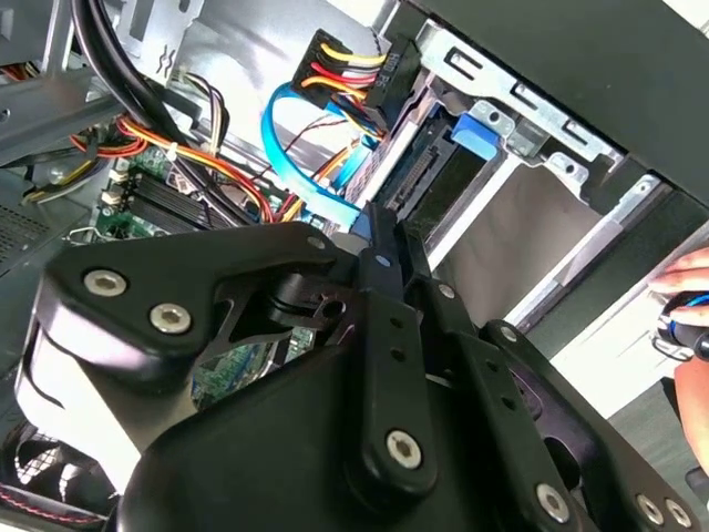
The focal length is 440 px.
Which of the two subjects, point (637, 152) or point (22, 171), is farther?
point (22, 171)

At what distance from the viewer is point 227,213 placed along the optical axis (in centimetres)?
26.6

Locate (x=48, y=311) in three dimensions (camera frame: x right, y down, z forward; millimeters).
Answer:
(-47, 7, 66)

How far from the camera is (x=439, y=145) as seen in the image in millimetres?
166

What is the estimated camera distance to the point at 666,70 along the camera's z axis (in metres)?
0.130

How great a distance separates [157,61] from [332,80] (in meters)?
0.153

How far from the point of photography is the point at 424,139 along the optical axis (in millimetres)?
168

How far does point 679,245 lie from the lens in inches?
6.23

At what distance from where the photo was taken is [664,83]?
13.2cm

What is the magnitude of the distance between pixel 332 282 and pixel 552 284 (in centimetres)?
10.8

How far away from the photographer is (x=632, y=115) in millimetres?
137

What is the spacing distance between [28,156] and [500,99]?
0.348 metres

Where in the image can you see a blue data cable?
[276, 149]

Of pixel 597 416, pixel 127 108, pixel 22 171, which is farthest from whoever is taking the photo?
pixel 22 171

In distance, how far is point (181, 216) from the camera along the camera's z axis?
0.333 metres

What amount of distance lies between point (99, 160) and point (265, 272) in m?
0.277

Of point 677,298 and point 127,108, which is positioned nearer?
point 127,108

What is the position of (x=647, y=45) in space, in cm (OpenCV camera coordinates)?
(8.6, -6.3, 12.7)
